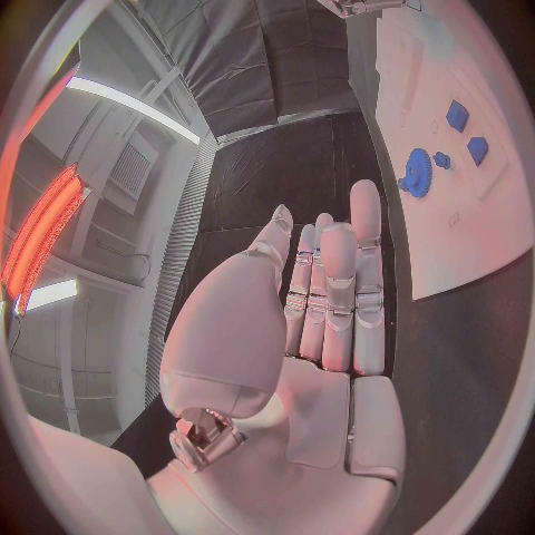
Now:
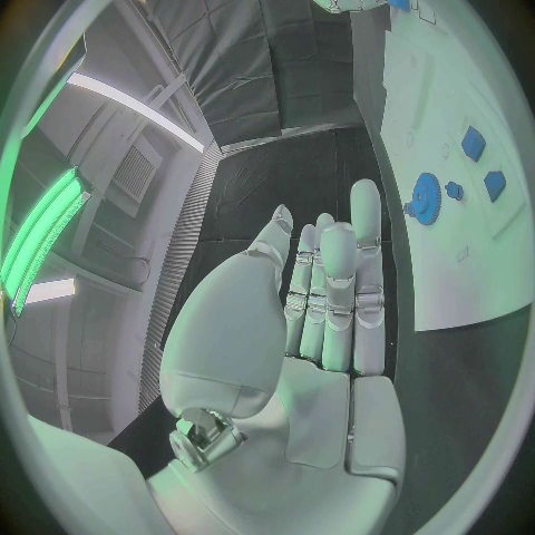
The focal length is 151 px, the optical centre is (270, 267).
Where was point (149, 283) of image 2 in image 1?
[151, 278]
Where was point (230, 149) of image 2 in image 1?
[226, 139]
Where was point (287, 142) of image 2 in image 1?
[283, 129]
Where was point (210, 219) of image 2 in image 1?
[208, 209]
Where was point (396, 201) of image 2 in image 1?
[391, 178]
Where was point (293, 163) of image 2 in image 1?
[290, 149]
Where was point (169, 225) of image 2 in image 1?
[168, 219]
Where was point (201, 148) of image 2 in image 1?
[196, 140]
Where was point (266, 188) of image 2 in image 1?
[264, 176]
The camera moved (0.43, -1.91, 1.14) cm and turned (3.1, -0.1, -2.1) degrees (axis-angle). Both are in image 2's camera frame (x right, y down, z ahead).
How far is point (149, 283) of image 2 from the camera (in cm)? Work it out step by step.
In image 1: (151, 278)
Lens distortion: too large to triangulate
Depth by eye: about 138.5 cm
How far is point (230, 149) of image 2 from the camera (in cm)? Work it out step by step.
In image 1: (226, 139)
Lens distortion: too large to triangulate
Depth by eye: about 134.5 cm
